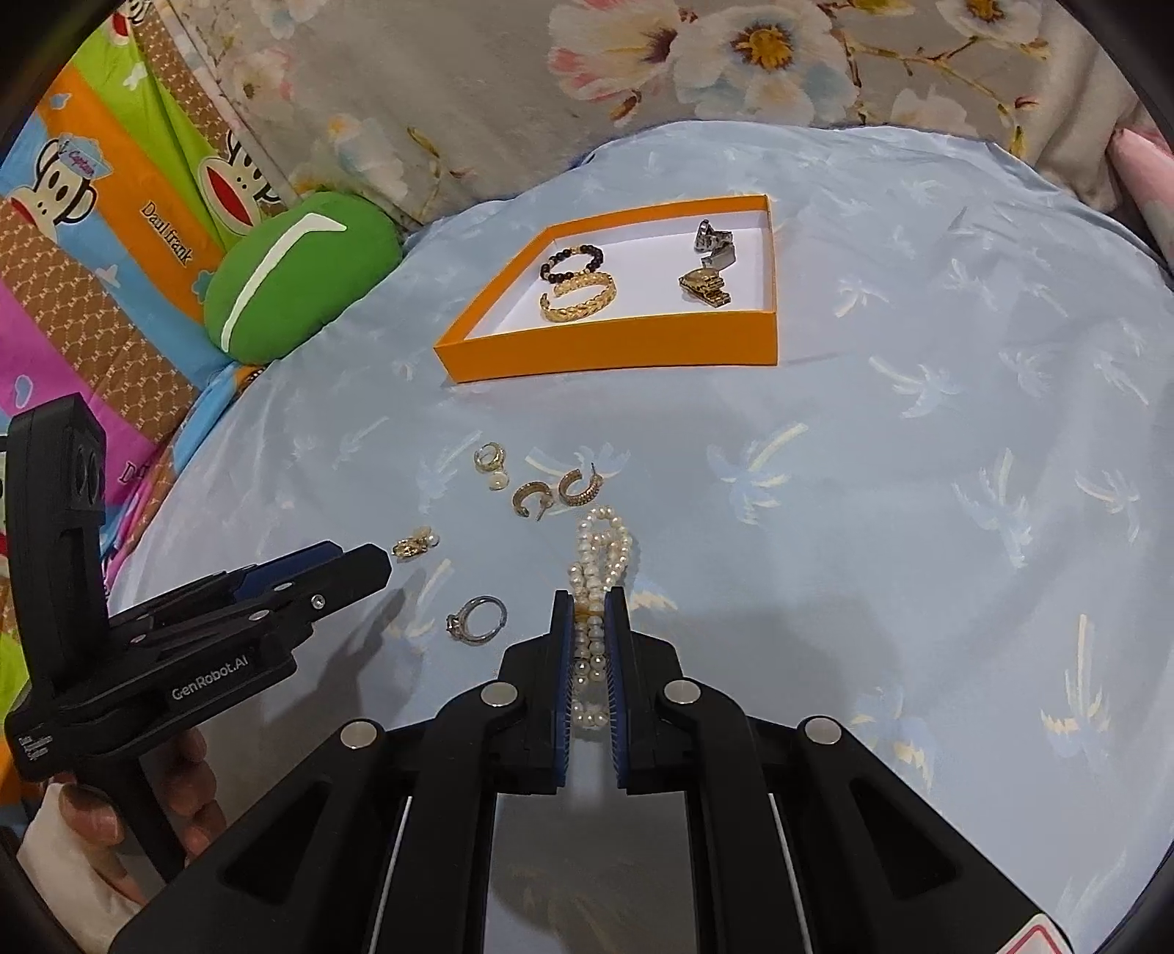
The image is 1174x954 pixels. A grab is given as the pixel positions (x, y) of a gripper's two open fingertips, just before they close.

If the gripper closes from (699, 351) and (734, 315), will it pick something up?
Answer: No

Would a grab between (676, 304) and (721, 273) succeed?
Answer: Yes

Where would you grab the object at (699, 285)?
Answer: [[679, 307], [725, 273]]

